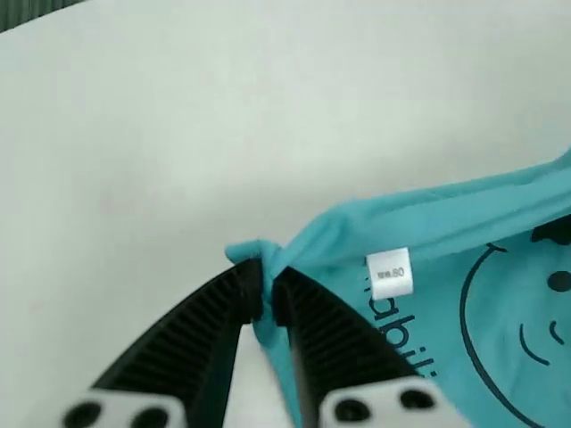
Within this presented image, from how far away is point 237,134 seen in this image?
24.9 centimetres

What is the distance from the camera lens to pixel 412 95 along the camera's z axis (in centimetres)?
22.6

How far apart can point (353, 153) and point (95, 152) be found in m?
0.173

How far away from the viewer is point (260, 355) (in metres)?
0.219

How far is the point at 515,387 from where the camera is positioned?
183mm

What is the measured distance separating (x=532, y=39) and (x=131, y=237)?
0.256 metres

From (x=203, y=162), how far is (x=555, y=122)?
19.3 centimetres

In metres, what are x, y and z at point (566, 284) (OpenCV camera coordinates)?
(0.130, 0.033, 0.186)

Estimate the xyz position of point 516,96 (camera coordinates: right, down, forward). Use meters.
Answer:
(0.121, -0.061, 0.212)

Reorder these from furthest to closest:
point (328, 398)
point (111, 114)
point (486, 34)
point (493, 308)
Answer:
point (111, 114), point (486, 34), point (493, 308), point (328, 398)

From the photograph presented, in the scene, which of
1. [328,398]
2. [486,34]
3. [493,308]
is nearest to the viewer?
[328,398]

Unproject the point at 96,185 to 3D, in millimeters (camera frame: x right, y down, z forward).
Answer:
(-125, -18, 267)

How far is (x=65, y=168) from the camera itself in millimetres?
277

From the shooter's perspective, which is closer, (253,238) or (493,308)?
(493,308)

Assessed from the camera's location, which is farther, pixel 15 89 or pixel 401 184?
pixel 15 89

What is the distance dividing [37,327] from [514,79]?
317 millimetres

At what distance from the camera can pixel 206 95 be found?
0.853ft

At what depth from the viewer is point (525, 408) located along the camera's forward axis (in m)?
0.180

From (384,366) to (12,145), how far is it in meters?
0.313

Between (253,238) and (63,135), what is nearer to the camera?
(253,238)

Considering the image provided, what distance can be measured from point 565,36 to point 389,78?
0.301 ft

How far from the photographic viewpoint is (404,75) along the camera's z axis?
0.752ft

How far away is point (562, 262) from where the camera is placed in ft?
0.619
